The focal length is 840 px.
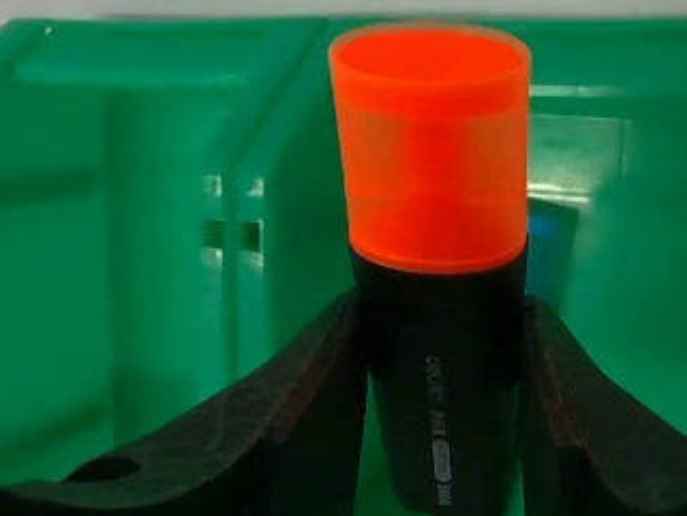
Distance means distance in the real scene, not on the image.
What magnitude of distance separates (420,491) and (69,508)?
0.354 ft

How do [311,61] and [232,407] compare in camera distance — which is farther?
[311,61]

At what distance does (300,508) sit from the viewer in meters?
0.089

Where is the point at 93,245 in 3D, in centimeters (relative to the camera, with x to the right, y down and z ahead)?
(-9.0, -0.5, 32.3)

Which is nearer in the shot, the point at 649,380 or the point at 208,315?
the point at 208,315

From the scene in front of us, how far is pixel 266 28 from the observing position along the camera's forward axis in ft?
0.811

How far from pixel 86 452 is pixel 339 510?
0.802 feet

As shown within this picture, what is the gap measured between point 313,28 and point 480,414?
0.140 metres

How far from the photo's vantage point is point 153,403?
1.091 feet

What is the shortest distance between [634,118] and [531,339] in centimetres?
13.4

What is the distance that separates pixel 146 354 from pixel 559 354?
242 mm

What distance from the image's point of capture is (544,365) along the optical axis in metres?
0.107

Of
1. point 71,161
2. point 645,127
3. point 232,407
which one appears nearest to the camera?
point 232,407

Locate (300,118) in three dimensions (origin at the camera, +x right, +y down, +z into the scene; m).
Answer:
(-0.010, -0.035, 0.214)

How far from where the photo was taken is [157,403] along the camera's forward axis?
1.088 ft

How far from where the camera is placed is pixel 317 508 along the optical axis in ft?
0.325

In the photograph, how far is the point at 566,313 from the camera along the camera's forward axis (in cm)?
25.0

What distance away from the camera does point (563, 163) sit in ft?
0.796

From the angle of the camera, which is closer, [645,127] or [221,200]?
[221,200]

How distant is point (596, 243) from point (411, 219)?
143mm

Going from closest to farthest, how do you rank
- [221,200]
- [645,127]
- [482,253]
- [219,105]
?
[482,253] < [221,200] < [645,127] < [219,105]

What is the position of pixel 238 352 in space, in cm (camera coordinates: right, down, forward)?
(-2.5, 2.3, 21.6)

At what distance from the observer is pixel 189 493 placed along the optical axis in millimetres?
68
